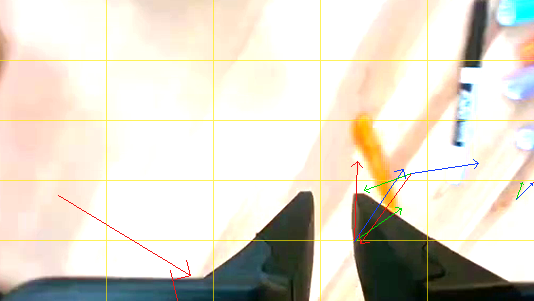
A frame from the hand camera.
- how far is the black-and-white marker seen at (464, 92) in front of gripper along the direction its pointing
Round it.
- roughly 6 inches
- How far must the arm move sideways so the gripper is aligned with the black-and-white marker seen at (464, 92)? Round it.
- right 4 inches
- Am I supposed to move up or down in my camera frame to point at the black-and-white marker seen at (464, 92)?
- up
